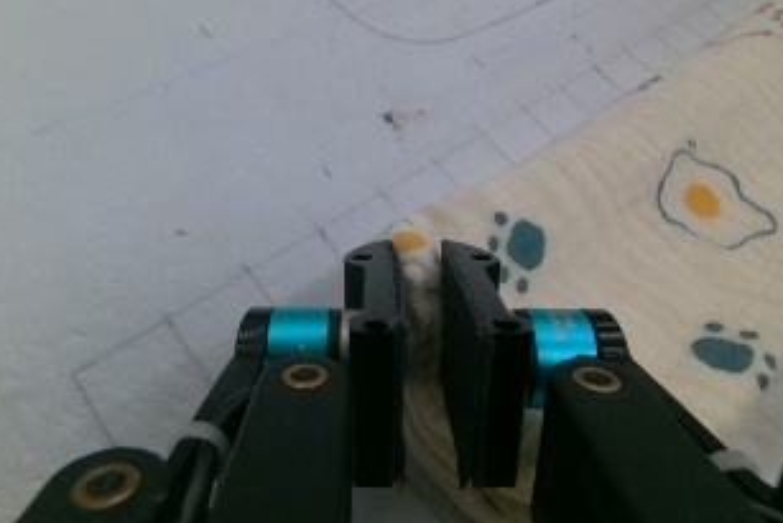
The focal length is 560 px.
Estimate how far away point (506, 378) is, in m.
0.076
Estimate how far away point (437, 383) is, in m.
0.096
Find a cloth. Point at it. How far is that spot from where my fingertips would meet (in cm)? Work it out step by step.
Where the fingertips would meet: pixel (409, 299), depth ≈ 11.4 cm
Cloth: pixel (697, 218), depth ≈ 13.5 cm
Forward = object depth − fingertip depth = 13.5 − 11.4 = 2.1 cm
Right of the fingertips ≈ 7.3 cm
Down from the fingertips ≈ -1.8 cm
Total distance = √(forward² + right² + down²) = √(2.1² + 7.3² + (-1.8)²) = 7.8 cm
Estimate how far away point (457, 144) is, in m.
0.155
